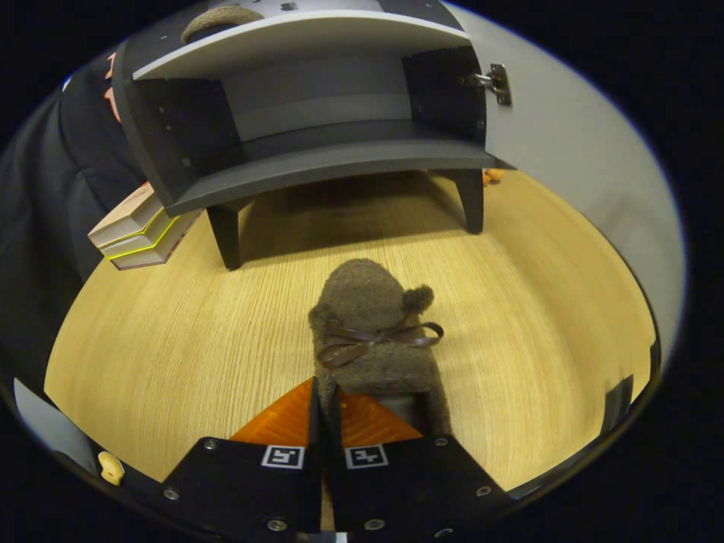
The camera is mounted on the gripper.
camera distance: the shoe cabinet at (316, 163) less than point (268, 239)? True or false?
true

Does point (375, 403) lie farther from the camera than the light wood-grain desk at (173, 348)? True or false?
false

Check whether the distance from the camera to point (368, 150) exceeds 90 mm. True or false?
true

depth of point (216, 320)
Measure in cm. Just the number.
23.1

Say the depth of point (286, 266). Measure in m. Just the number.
0.281

